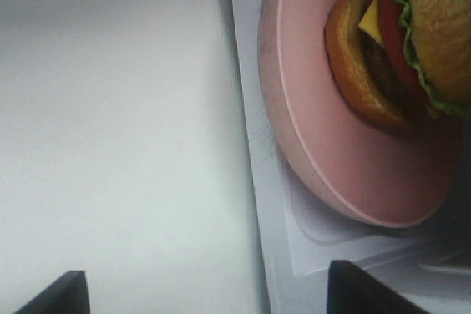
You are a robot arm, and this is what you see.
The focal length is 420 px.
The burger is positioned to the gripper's right.
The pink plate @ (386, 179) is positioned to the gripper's right.
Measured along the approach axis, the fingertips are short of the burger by 16 centimeters.
